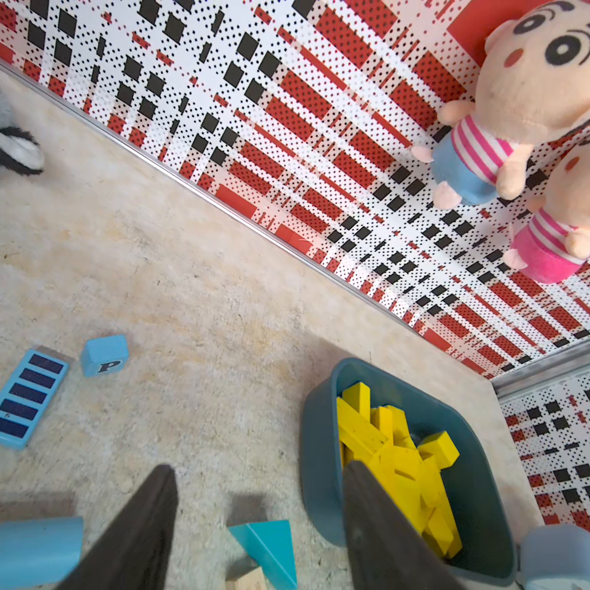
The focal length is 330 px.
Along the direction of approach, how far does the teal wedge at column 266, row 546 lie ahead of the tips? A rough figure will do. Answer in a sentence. In the pointing direction, the distance still to close between the jaws and the teal wedge at column 266, row 546 is 8 cm.
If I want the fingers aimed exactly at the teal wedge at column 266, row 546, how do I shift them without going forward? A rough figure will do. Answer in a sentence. To center the teal wedge at column 266, row 546 on the tool axis, the gripper moves 1 cm right and 18 cm down.
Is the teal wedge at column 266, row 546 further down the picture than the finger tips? Yes.
